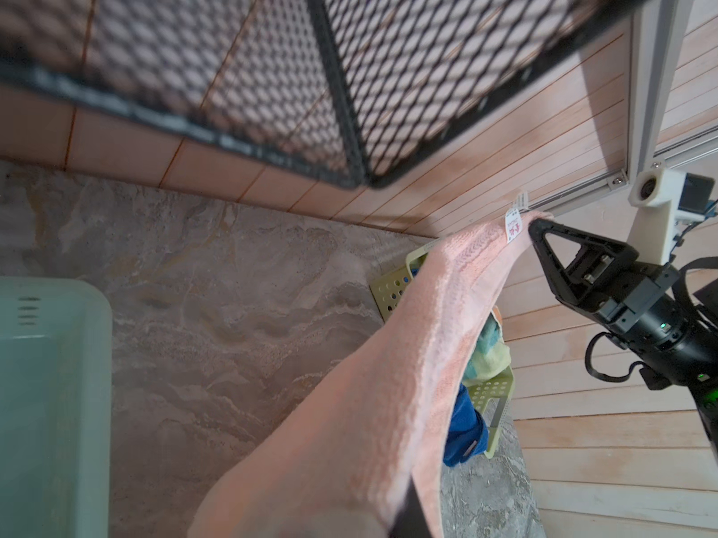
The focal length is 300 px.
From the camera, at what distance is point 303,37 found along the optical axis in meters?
0.21

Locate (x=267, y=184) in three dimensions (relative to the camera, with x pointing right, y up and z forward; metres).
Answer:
(-0.101, 0.088, 0.348)

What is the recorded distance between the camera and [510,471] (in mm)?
605

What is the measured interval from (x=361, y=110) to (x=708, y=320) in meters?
0.36

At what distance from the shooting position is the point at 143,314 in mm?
257

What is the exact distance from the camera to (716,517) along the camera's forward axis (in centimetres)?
51.8

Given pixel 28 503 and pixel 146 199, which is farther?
pixel 146 199

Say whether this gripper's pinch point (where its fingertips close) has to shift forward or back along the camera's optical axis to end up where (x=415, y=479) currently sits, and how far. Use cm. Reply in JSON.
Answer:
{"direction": "back", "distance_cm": 1.8}

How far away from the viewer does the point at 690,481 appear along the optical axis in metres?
0.54

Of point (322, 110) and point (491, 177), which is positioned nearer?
point (322, 110)

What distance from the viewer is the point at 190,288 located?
0.944 ft

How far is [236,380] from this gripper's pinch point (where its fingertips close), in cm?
23.4

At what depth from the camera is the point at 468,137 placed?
0.37 metres

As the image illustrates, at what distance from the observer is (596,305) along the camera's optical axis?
9.74 inches

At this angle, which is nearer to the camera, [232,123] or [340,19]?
[340,19]

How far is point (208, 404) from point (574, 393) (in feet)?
2.52

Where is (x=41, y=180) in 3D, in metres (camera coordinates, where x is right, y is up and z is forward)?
(-0.233, 0.061, 0.240)

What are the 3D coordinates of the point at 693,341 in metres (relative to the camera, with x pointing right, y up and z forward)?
(0.305, -0.062, 0.252)

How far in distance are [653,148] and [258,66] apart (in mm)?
536

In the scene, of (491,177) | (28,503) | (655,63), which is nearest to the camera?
(28,503)

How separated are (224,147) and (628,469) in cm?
92.2

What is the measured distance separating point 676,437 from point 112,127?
3.177 ft

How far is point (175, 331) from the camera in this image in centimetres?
26.8

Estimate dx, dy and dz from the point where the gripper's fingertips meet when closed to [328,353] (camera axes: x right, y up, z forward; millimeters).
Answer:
(-41, -45, 279)

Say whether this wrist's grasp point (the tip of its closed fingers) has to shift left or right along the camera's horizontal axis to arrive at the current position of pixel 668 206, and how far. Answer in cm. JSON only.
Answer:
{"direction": "right", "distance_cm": 26.8}

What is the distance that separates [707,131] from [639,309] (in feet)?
1.78

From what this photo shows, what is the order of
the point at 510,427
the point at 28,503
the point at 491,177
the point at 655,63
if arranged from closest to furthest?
the point at 28,503 → the point at 655,63 → the point at 491,177 → the point at 510,427
